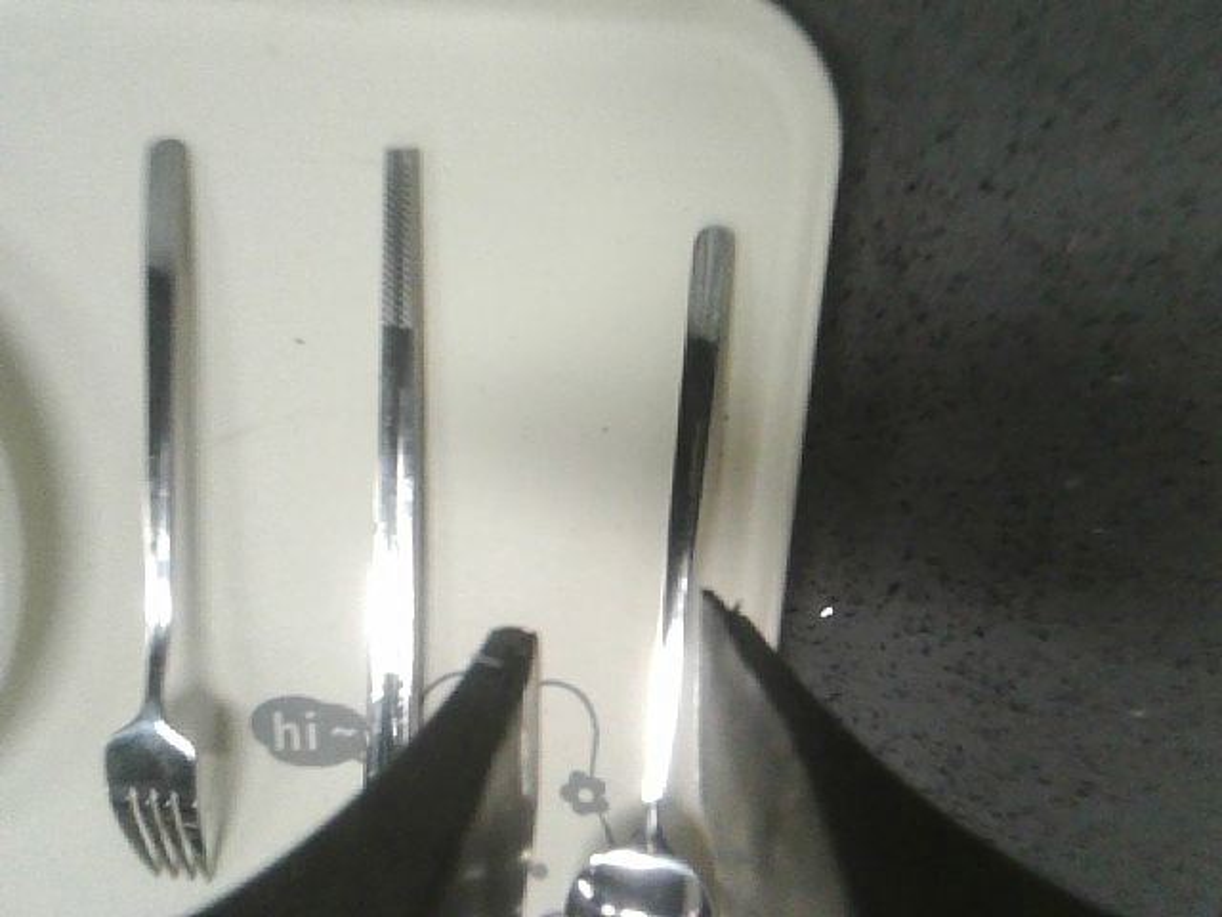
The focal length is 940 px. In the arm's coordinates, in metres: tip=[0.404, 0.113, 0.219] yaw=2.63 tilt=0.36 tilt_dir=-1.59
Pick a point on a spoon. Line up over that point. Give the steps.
Spoon: pixel (646, 879)
Where the gripper would land: (705, 550)
Gap right in the image ~ -0.017 m
Gap up in the image ~ -0.080 m
Image right, in the arm's axes = (cos(yaw), sin(yaw)) = (cos(2.63), sin(2.63)) = (-0.872, 0.490)
Image up, in the arm's axes = (-sin(yaw), cos(yaw)) = (-0.490, -0.872)
Move = gap right * image right + gap up * image up = -0.017 * (-0.872, 0.490) + (-0.080) * (-0.490, -0.872) = (0.054, 0.061) m
Goal = tip + move = (0.404, 0.113) + (0.054, 0.061) = (0.458, 0.174) m
Length of the move = sqrt(0.054**2 + 0.061**2) = 0.081 m
Already lined up (within 0.02 m)? 0.081 >= 0.02, so no
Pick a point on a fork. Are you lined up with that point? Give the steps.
Fork: pixel (149, 755)
Where the gripper would land: (705, 550)
Gap right in the image ~ -0.133 m
Gap up in the image ~ -0.046 m
Image right, in the arm's axes = (cos(yaw), sin(yaw)) = (cos(2.63), sin(2.63)) = (-0.872, 0.490)
Image up, in the arm's axes = (-sin(yaw), cos(yaw)) = (-0.490, -0.872)
Move = gap right * image right + gap up * image up = -0.133 * (-0.872, 0.490) + (-0.046) * (-0.490, -0.872) = (0.139, -0.025) m
Goal = tip + move = (0.404, 0.113) + (0.139, -0.025) = (0.543, 0.088) m
Length of the move = sqrt(0.139**2 + (-0.025)**2) = 0.141 m
Lined up (within 0.02 m)? 0.141 >= 0.02, so no
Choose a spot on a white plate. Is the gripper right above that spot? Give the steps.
White plate: pixel (583, 132)
Where the gripper would land: (705, 550)
Gap right in the image ~ -0.026 m
Gap up in the image ~ 0.097 m
Image right, in the arm's axes = (cos(yaw), sin(yaw)) = (cos(2.63), sin(2.63)) = (-0.872, 0.490)
Image up, in the arm's axes = (-sin(yaw), cos(yaw)) = (-0.490, -0.872)
Move = gap right * image right + gap up * image up = -0.026 * (-0.872, 0.490) + 0.097 * (-0.490, -0.872) = (-0.025, -0.097) m
Goal = tip + move = (0.404, 0.113) + (-0.025, -0.097) = (0.379, 0.016) m
Length of the move = sqrt((-0.025)**2 + (-0.097)**2) = 0.100 m
Lined up (within 0.02 m)? 0.100 >= 0.02, so no
